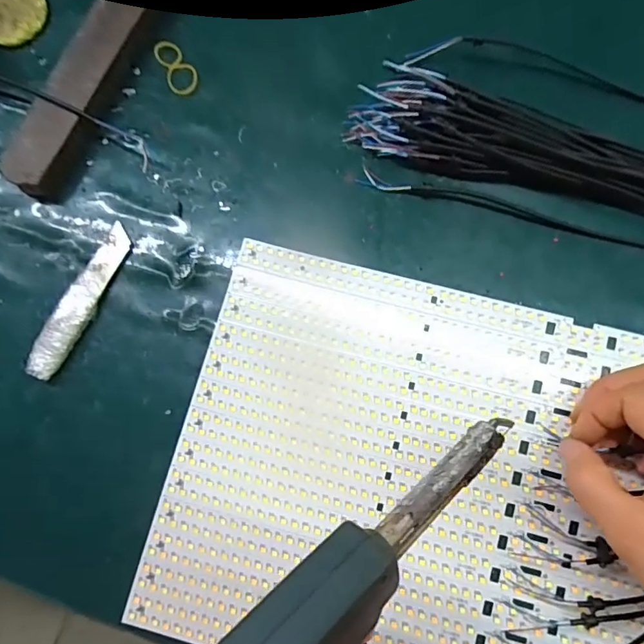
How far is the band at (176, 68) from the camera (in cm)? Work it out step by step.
Edges: (164, 40), (189, 95)
Physical span: about 4.1 cm
Apparent span = sqrt((189 - 164)^2 + (95 - 40)^2) = 60 px
Focal length: about 490 px
Depth = focal length * physical span / apparent span = 490 * 4.1 / 60 = 33.5 cm
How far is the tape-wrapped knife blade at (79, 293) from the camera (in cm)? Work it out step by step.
Edges: (125, 230), (32, 377)
Physical span: about 10.9 cm
Apparent span = sqrt((125 - 32)^2 + (377 - 230)^2) = 174 px
Depth = focal length * physical span / apparent span = 490 * 10.9 / 174 = 30.7 cm
